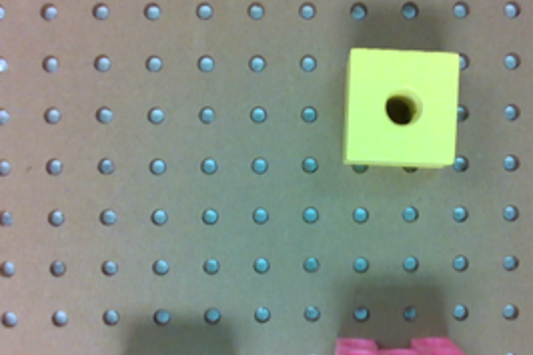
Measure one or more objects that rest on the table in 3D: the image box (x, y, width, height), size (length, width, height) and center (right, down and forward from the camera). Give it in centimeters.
- yellow cube block: [343, 48, 116, 120], [5.2, 5.0, 3.2], [6.2, -3.1, 29.1] cm

